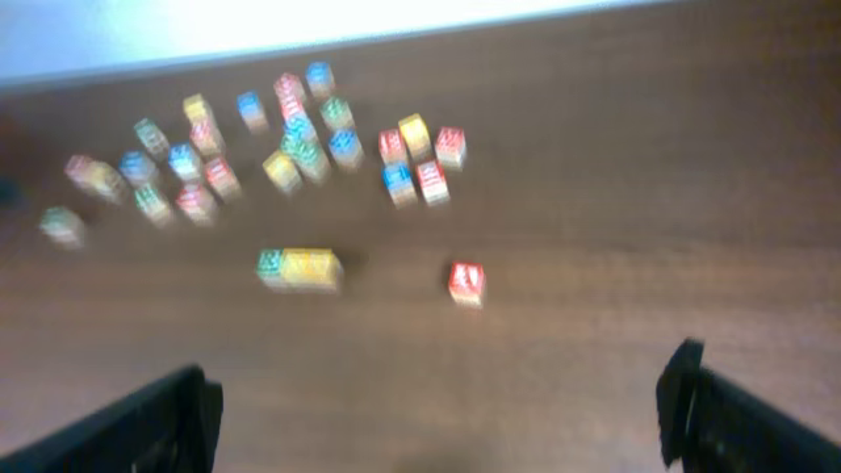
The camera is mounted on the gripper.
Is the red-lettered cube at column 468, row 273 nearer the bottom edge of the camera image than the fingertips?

Nope.

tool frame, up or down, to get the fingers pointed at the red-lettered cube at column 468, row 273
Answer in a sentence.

It's down in the gripper's frame.

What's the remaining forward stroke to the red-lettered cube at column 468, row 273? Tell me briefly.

About 311 mm, forward only.

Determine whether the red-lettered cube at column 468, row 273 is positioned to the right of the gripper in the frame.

Yep.

